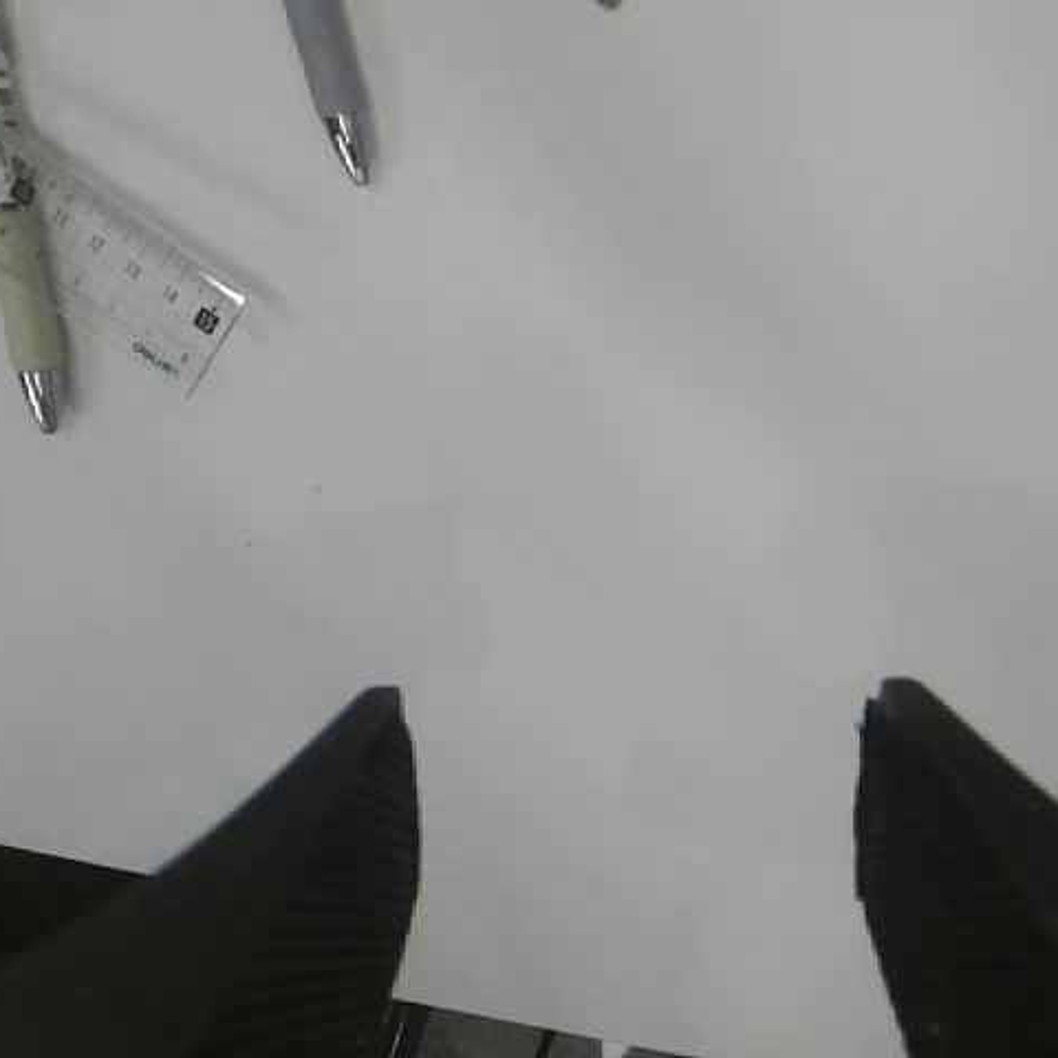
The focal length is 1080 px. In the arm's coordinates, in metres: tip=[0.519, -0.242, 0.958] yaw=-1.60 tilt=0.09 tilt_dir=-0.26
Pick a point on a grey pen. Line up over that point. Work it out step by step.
Grey pen: at (347, 131)
Where the gripper would land: (607, 374)
Offset right in the image ≈ -0.061 m
Offset up in the image ≈ 0.058 m
Image right, in the arm's axes = (cos(yaw), sin(yaw)) = (cos(-1.60), sin(-1.60)) = (-0.029, -1.000)
Image up, in the arm's axes = (-sin(yaw), cos(yaw)) = (1.000, -0.029)
Move = offset right · image right + offset up · image up = -0.061 · (-0.029, -1.000) + 0.058 · (1.000, -0.029) = (0.060, 0.059) m
New position = tip + move = (0.519, -0.242) + (0.060, 0.059) = (0.579, -0.183) m
Distance to move = √(0.060² + 0.059²) = 0.084 m
Lined up before moving (within 0.02 m)? 0.084 ≥ 0.02, so no
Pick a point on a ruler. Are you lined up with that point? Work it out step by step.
Ruler: at (126, 281)
Where the gripper would land: (607, 374)
Offset right in the image ≈ -0.112 m
Offset up in the image ≈ 0.025 m
Image right, in the arm's axes = (cos(yaw), sin(yaw)) = (cos(-1.60), sin(-1.60)) = (-0.029, -1.000)
Image up, in the arm's axes = (-sin(yaw), cos(yaw)) = (1.000, -0.029)
Move = offset right · image right + offset up · image up = -0.112 · (-0.029, -1.000) + 0.025 · (1.000, -0.029) = (0.028, 0.111) m
New position = tip + move = (0.519, -0.242) + (0.028, 0.111) = (0.547, -0.131) m
Distance to move = √(0.028² + 0.111²) = 0.114 m
Lined up (within 0.02 m)? 0.114 ≥ 0.02, so no
